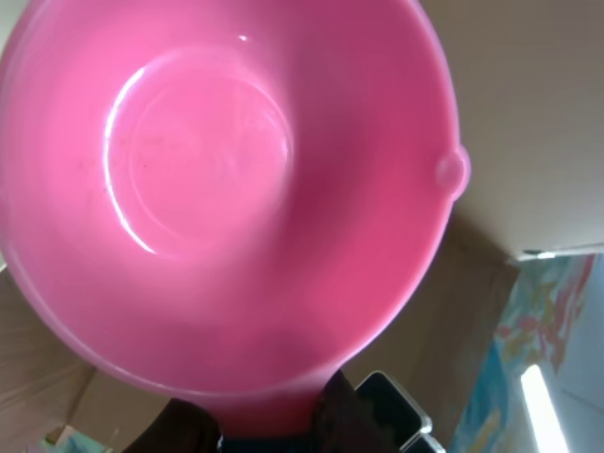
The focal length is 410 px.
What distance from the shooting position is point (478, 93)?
52.2 cm

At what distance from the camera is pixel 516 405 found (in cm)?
254.1

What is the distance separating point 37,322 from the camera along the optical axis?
514mm

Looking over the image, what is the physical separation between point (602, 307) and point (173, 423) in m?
3.346

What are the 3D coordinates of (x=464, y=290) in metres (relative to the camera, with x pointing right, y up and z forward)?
(0.392, -0.154, 1.024)

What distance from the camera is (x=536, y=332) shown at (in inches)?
105.76

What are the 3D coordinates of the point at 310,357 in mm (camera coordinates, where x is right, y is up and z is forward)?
(1, -25, 78)

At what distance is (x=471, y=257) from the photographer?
1035mm

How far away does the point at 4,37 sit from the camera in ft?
0.645

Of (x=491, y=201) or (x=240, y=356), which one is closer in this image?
(x=240, y=356)

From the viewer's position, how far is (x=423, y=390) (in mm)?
975

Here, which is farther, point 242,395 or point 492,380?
point 492,380

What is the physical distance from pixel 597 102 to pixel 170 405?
1.829 feet

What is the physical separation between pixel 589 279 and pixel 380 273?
3292 millimetres

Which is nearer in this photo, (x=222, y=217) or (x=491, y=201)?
(x=222, y=217)

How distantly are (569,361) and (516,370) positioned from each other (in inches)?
13.29

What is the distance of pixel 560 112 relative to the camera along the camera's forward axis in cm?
50.7

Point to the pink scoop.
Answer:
[217,189]
